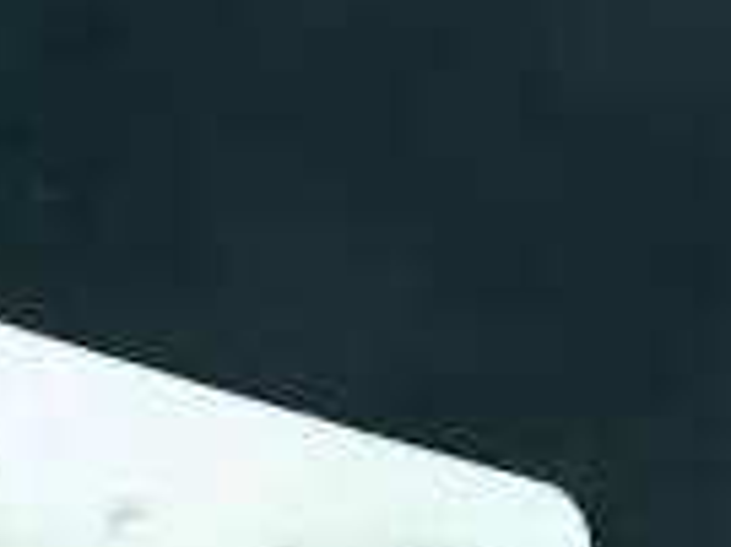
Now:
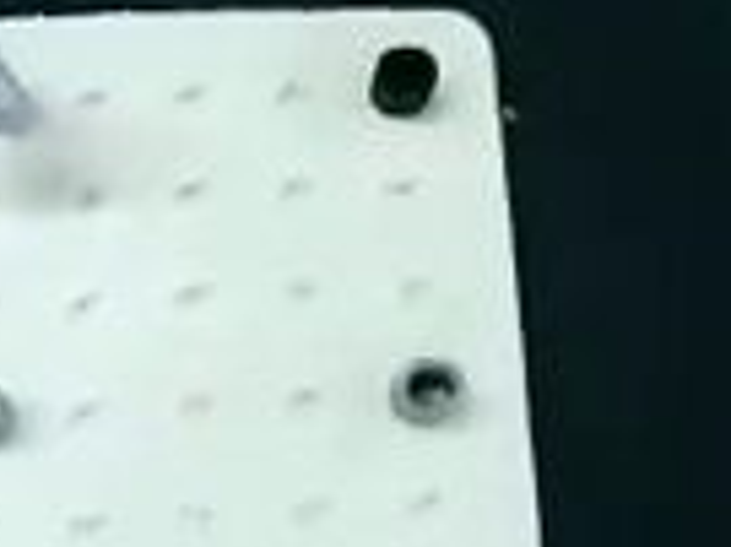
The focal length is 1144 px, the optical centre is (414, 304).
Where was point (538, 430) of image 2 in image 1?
out of view
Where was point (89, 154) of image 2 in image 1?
out of view
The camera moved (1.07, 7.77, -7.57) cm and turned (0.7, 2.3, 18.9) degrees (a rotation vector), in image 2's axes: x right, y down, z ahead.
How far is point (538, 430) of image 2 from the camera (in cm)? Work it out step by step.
Same point in image 1: out of view, so can't triangulate
Estimated depth ≈ 21.6 cm
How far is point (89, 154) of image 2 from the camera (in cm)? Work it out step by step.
Same point in image 1: out of view, so can't triangulate
Estimated depth ≈ 20.8 cm
